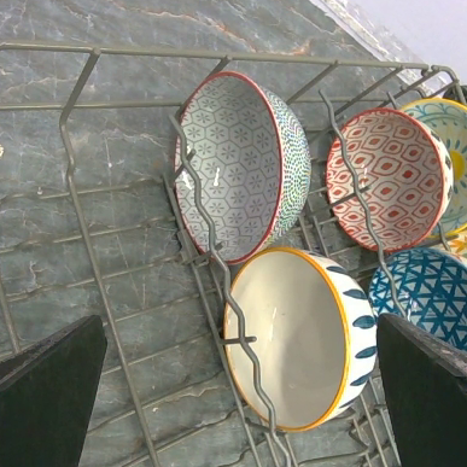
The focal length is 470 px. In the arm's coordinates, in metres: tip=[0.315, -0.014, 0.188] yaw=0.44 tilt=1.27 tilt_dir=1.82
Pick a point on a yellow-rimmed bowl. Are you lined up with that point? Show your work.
Yellow-rimmed bowl: pixel (308, 313)
Going straight down, the gripper lands at: (90, 374)
Error right in the image ~ 0.100 m
Error up in the image ~ 0.032 m
Image right, in the arm's axes = (cos(yaw), sin(yaw)) = (cos(0.44), sin(0.44)) = (0.905, 0.426)
Image up, in the arm's axes = (-sin(yaw), cos(yaw)) = (-0.426, 0.905)
Move = error right * image right + error up * image up = 0.100 * (0.905, 0.426) + 0.032 * (-0.426, 0.905) = (0.077, 0.072) m
Goal = tip + move = (0.315, -0.014) + (0.077, 0.072) = (0.392, 0.058) m
Distance to move = sqrt(0.077**2 + 0.072**2) = 0.105 m
Lined up (within 0.02 m)? 0.105 >= 0.02, so no
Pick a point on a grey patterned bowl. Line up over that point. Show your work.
Grey patterned bowl: pixel (246, 140)
Going straight down, the gripper lands at: (90, 374)
Error right in the image ~ 0.066 m
Error up in the image ~ 0.146 m
Image right, in the arm's axes = (cos(yaw), sin(yaw)) = (cos(0.44), sin(0.44)) = (0.905, 0.426)
Image up, in the arm's axes = (-sin(yaw), cos(yaw)) = (-0.426, 0.905)
Move = error right * image right + error up * image up = 0.066 * (0.905, 0.426) + 0.146 * (-0.426, 0.905) = (-0.002, 0.160) m
Goal = tip + move = (0.315, -0.014) + (-0.002, 0.160) = (0.313, 0.146) m
Distance to move = sqrt((-0.002)**2 + 0.160**2) = 0.160 m
Lined up before moving (within 0.02 m)? 0.160 >= 0.02, so no
